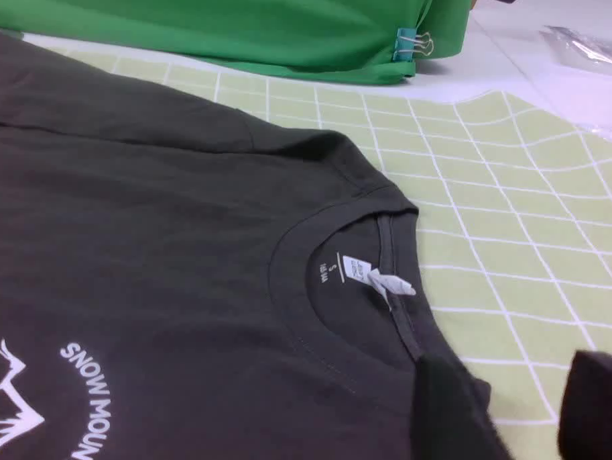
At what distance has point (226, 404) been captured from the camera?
0.908ft

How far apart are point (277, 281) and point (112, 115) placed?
202 mm

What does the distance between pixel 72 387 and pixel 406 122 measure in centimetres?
38.6

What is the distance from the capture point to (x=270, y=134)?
1.540 ft

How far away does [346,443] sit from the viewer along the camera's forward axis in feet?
0.889

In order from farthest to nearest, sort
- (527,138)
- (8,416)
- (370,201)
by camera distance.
(527,138) → (370,201) → (8,416)

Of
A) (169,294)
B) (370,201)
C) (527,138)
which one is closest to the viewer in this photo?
(169,294)

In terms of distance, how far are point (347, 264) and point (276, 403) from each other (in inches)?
4.43

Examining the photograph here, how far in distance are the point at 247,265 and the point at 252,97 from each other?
0.240m

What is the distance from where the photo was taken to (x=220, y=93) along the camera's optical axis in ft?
1.804

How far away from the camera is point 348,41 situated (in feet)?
2.035

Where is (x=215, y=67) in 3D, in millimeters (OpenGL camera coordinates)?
(-89, 159, -598)

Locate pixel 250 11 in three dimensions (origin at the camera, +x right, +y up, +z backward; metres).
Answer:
(-0.054, 0.214, -0.599)

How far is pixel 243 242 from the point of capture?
14.84 inches

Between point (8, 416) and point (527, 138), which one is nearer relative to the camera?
point (8, 416)

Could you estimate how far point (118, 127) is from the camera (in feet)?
1.471

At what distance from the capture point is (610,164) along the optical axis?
521 mm

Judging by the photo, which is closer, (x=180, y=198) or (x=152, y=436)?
(x=152, y=436)

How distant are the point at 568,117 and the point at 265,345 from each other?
44.7cm

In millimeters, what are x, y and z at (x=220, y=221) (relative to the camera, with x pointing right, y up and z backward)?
(-55, 6, -390)

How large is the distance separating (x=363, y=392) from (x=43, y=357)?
153 mm

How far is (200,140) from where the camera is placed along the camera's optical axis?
0.450 meters

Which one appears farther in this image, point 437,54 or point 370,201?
point 437,54
